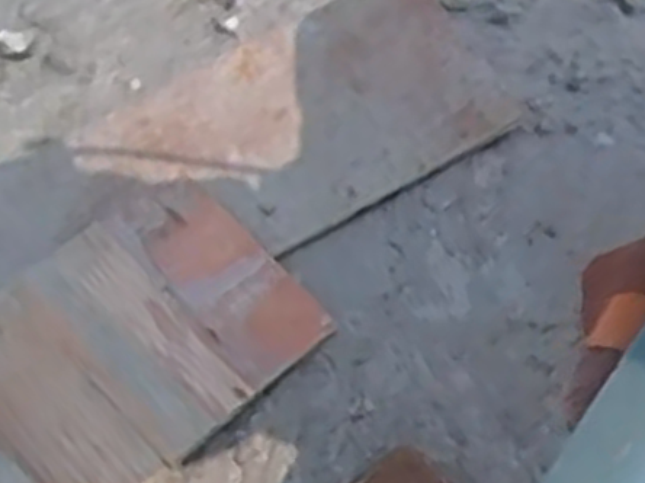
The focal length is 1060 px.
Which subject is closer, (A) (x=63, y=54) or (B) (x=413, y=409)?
(B) (x=413, y=409)

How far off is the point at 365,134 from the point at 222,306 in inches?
5.26

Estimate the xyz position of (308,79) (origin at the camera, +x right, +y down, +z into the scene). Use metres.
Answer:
(-0.008, -0.093, 0.613)

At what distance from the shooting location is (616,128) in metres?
0.620

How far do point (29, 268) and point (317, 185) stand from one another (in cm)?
15.8

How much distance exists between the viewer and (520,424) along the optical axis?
0.513m

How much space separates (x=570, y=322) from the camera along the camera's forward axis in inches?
21.21

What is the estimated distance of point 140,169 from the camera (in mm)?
580

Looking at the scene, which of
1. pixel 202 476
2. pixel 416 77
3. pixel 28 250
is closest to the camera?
pixel 202 476

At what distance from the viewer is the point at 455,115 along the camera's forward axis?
0.604 meters

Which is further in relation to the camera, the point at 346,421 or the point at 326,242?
the point at 326,242

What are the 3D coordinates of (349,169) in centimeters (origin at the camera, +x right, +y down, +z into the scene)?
(1.5, -4.0, 58.9)

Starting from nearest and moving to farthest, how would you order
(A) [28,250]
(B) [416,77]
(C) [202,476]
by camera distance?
(C) [202,476] → (A) [28,250] → (B) [416,77]

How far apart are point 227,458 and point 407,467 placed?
94 mm

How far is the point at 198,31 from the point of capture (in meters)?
0.666

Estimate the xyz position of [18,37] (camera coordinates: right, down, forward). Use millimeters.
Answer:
(-181, -121, 644)

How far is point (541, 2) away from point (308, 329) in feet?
0.926

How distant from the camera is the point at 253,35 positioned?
644mm

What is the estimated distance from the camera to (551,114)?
625 mm

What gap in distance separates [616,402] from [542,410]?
0.844 ft

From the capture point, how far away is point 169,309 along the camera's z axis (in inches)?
20.95

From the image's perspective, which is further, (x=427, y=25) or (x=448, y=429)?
(x=427, y=25)

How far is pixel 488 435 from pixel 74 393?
0.201 meters
